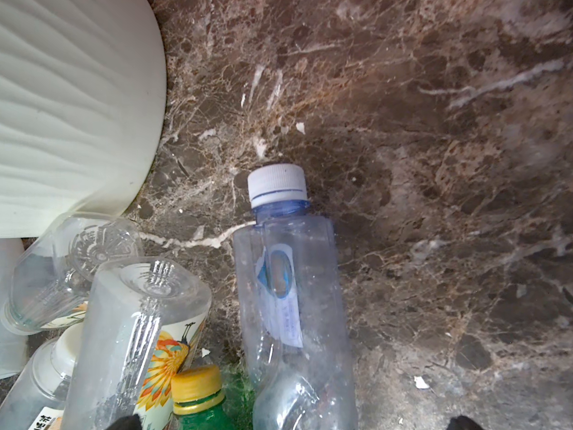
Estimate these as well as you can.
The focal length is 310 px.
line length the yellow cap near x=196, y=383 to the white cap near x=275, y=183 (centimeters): 11.9
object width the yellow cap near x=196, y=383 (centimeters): 2.9
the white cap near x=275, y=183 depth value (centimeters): 15.7
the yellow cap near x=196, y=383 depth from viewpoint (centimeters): 18.2
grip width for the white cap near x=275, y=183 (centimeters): 1.8
